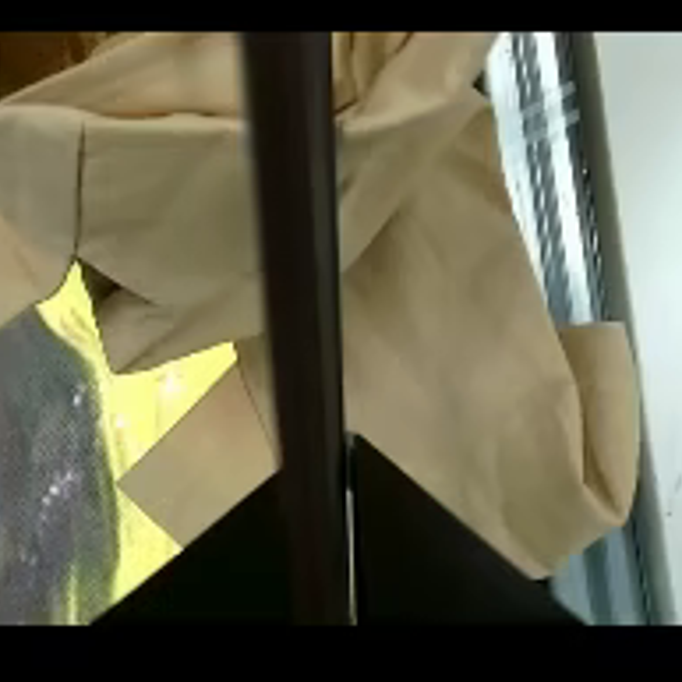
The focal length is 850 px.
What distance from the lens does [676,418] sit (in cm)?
31.5

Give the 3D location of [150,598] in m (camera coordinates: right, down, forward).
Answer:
(-0.016, 0.021, 0.070)

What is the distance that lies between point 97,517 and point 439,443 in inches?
4.83

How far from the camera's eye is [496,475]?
270 millimetres

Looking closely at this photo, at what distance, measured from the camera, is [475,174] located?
273mm

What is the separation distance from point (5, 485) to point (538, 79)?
0.237 metres

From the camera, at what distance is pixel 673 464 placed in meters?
0.315

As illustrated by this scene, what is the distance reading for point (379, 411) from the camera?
10.87 inches

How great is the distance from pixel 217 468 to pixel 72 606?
74 mm

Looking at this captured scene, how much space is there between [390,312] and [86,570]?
142 millimetres

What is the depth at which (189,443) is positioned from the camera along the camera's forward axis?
28.6 cm

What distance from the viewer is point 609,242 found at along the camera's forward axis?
311 mm

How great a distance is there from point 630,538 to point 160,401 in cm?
18.1

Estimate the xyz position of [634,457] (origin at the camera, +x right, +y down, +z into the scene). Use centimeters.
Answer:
(9.4, 3.7, 27.5)

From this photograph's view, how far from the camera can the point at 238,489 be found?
288mm

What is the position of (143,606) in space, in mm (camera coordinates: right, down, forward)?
(-16, 22, 69)

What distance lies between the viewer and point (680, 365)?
0.316m

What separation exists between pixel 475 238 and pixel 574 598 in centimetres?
14.3
